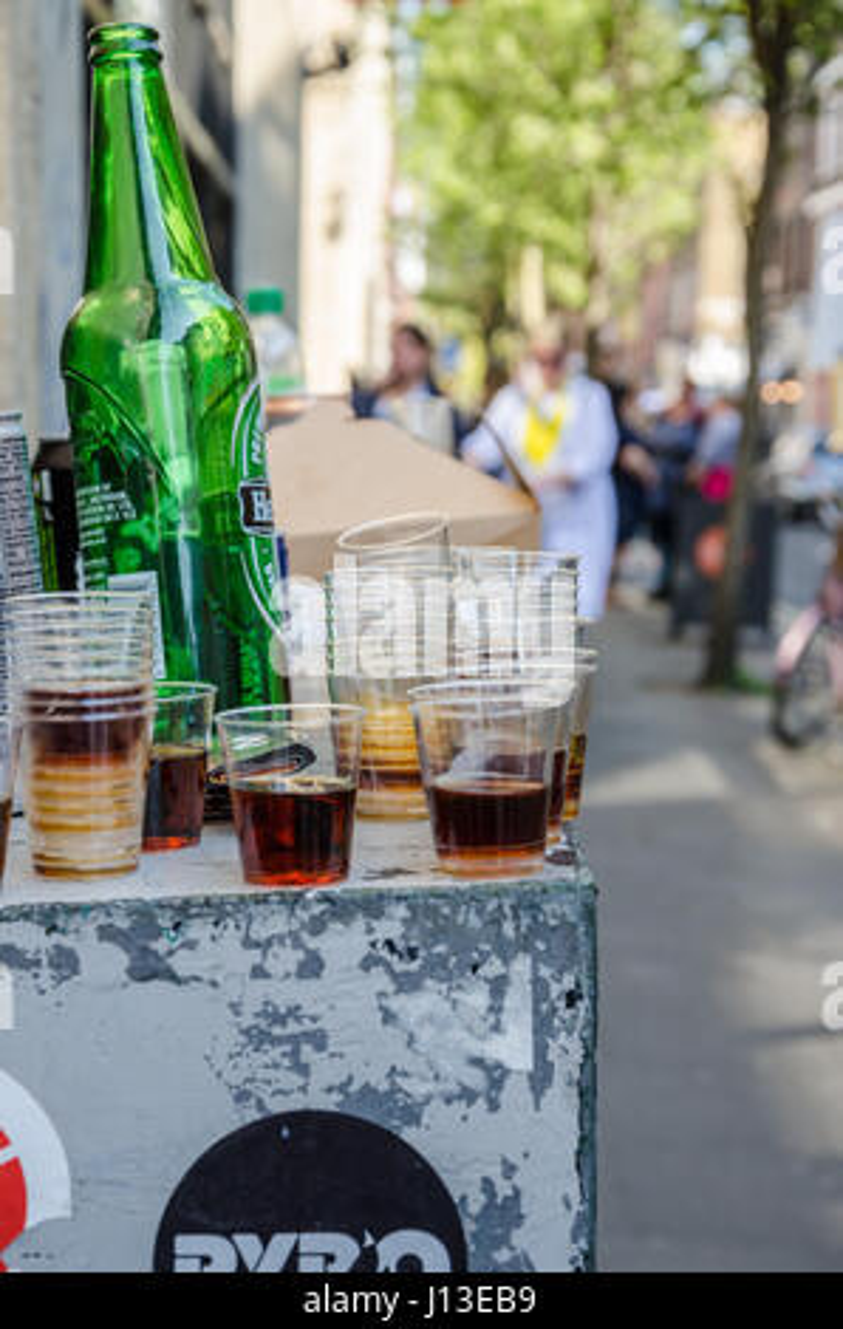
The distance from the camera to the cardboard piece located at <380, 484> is 1.169 m.
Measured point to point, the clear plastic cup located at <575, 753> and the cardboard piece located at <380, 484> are 0.210 m apart.
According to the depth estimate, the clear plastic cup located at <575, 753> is 1.009 m from the camera.
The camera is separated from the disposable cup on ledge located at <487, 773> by 0.925 m.
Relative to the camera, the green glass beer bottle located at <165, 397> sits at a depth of 0.967 m.
